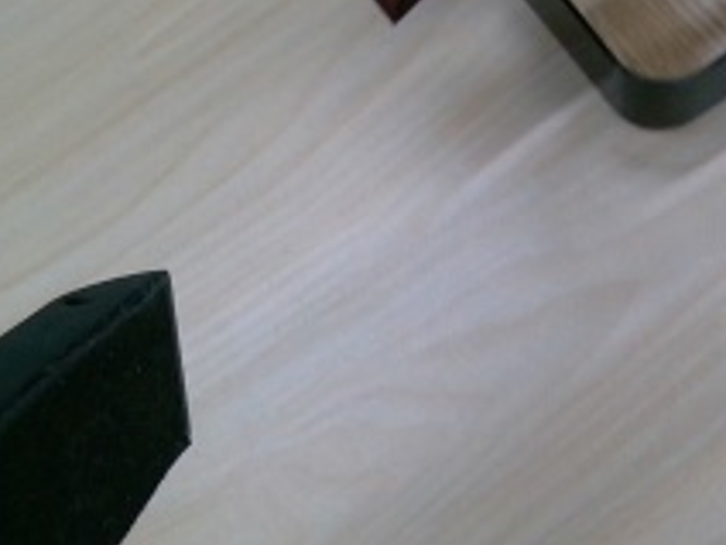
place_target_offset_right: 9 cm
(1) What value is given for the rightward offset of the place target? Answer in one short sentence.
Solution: The rightward offset of the place target is 9 cm.
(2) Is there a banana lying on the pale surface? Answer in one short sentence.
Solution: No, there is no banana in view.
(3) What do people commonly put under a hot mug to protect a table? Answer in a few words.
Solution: A coaster
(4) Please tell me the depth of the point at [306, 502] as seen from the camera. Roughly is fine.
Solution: 23cm
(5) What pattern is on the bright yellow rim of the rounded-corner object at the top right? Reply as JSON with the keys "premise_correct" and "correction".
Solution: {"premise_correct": false, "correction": "The rim is dark and plain, not bright yellow."}
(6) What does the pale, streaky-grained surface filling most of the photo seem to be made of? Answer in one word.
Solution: Wood
